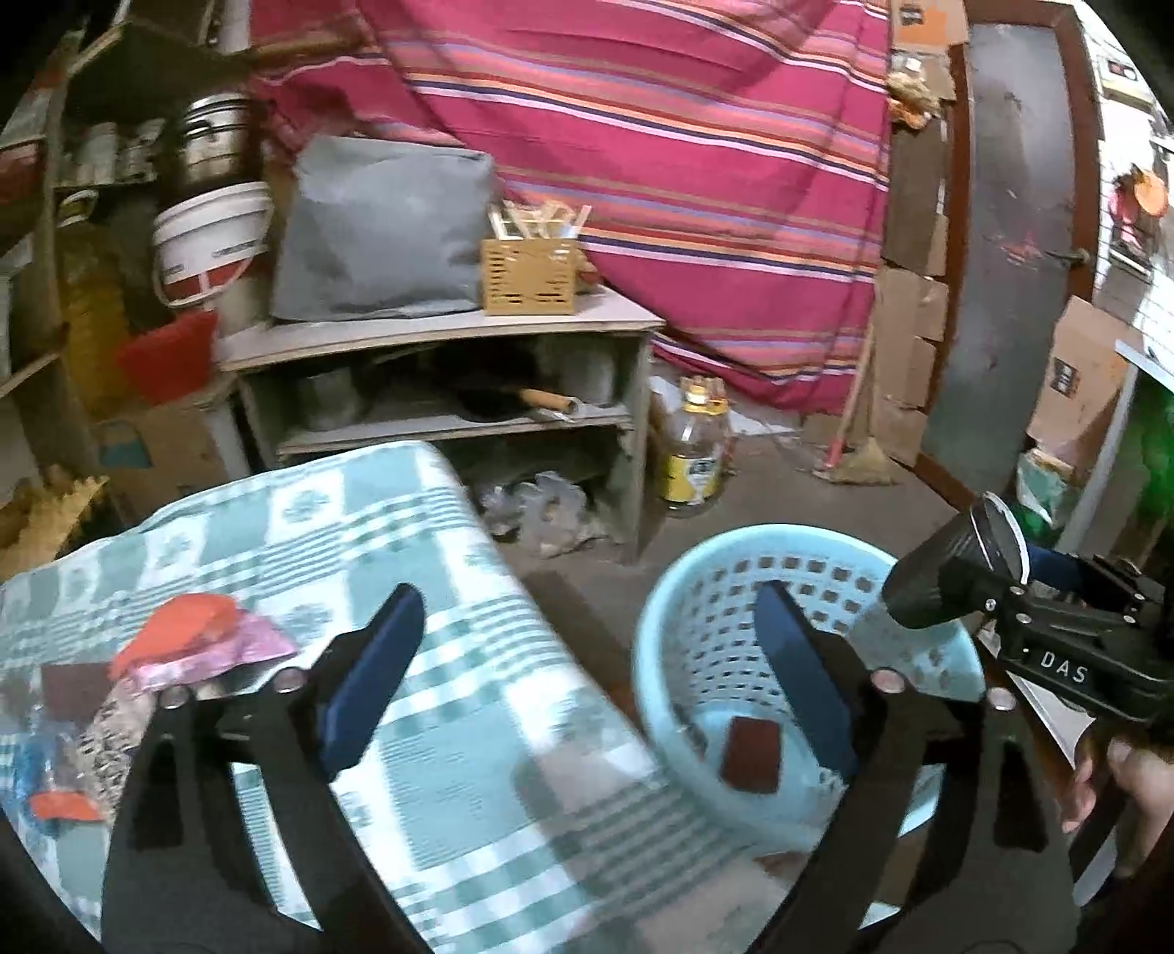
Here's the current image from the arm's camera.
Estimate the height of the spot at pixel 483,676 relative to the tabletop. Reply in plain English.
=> Its height is 0 cm.
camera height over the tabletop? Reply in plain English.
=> It's 23 cm up.
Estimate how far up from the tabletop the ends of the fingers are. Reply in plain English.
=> The tips are 13 cm up.
